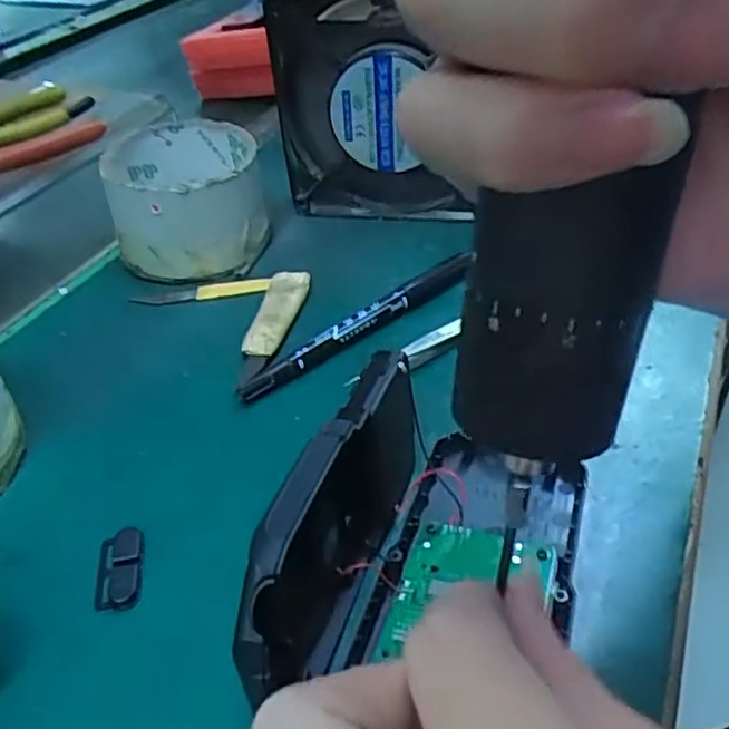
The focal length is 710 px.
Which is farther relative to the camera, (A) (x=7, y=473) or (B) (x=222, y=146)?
(B) (x=222, y=146)

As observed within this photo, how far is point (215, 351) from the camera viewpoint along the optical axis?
1.049 ft

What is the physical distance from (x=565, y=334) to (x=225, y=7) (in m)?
0.959

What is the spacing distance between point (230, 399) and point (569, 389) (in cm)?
19.2

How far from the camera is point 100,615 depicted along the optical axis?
0.737 ft

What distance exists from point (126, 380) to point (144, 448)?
1.82 inches

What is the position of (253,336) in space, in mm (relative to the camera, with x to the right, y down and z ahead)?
(-50, -13, 319)

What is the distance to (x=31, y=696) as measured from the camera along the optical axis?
8.21 inches

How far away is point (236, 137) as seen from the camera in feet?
1.261

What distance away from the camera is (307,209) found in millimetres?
412

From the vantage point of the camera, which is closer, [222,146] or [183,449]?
[183,449]

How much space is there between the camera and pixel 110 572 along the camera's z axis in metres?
0.234

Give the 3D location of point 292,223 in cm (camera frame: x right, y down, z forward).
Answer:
(-4.2, -8.1, 40.8)

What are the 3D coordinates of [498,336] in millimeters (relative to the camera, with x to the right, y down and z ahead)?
(24, -5, 128)

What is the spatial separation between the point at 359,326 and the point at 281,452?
0.074 metres

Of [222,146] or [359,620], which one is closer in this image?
[359,620]

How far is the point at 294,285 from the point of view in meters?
0.343

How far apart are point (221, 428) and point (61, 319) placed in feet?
0.413

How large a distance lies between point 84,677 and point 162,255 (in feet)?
0.682

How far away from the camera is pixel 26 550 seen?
9.68 inches

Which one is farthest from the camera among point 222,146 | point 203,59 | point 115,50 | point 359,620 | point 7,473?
point 115,50

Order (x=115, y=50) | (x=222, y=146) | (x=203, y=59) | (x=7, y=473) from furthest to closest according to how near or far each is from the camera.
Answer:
(x=115, y=50) → (x=203, y=59) → (x=222, y=146) → (x=7, y=473)

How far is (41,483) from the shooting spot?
0.271 m
